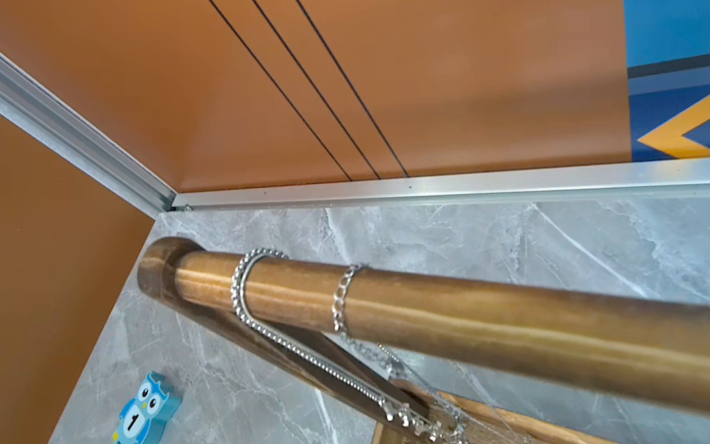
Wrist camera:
measured distance the little blue owl block at (144, 416) to the spot at pixel (507, 93): 44.4 cm
measured distance the spot at pixel (460, 193) to the spot at pixel (196, 356): 31.7 cm
measured distance the spot at pixel (221, 122) to the spot at pixel (38, 305): 33.0 cm
